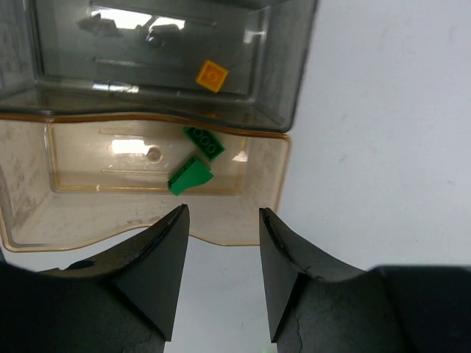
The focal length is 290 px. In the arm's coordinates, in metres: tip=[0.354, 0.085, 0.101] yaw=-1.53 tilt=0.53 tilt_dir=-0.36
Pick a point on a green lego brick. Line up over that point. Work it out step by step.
Green lego brick: at (195, 173)
Going straight down, the gripper lands at: (205, 164)
Gap right in the image ≈ -0.008 m
Gap up in the image ≈ -0.006 m
Image right, in the arm's axes = (cos(yaw), sin(yaw)) = (cos(-1.53), sin(-1.53)) = (0.041, -0.999)
Image up, in the arm's axes = (-sin(yaw), cos(yaw)) = (0.999, 0.041)
Move = gap right * image right + gap up * image up = -0.008 * (0.041, -0.999) + (-0.006) * (0.999, 0.041) = (-0.006, 0.008) m
Goal = tip + move = (0.354, 0.085) + (-0.006, 0.008) = (0.348, 0.093) m
Distance to move = sqrt((-0.006)^2 + 0.008^2) = 0.010 m
Already lined up (within 0.02 m)? 0.010 < 0.02, so yes
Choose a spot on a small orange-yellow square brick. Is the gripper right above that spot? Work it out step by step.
Small orange-yellow square brick: at (211, 76)
Going straight down, the gripper lands at: (205, 164)
Gap right in the image ≈ 0.007 m
Gap up in the image ≈ 0.062 m
Image right, in the arm's axes = (cos(yaw), sin(yaw)) = (cos(-1.53), sin(-1.53)) = (0.041, -0.999)
Image up, in the arm's axes = (-sin(yaw), cos(yaw)) = (0.999, 0.041)
Move = gap right * image right + gap up * image up = 0.007 * (0.041, -0.999) + 0.062 * (0.999, 0.041) = (0.062, -0.004) m
Goal = tip + move = (0.354, 0.085) + (0.062, -0.004) = (0.416, 0.081) m
Distance to move = sqrt(0.062^2 + (-0.004)^2) = 0.062 m
Lined up (within 0.02 m)? 0.062 >= 0.02, so no
